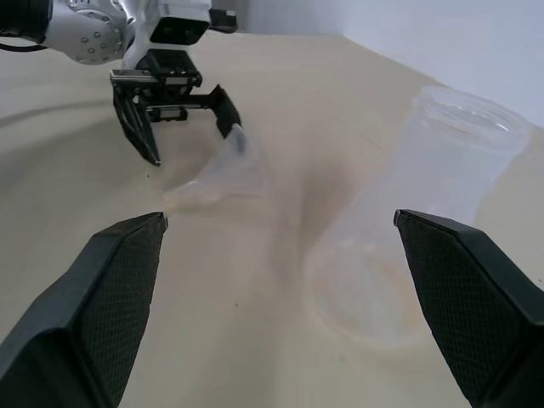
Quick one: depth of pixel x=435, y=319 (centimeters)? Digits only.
7.9
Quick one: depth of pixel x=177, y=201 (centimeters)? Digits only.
26.2
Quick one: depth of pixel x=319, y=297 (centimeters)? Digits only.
21.1
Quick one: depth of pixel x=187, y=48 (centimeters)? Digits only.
29.3
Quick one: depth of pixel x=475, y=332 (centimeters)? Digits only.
6.6
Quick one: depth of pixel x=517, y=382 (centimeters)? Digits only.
5.9
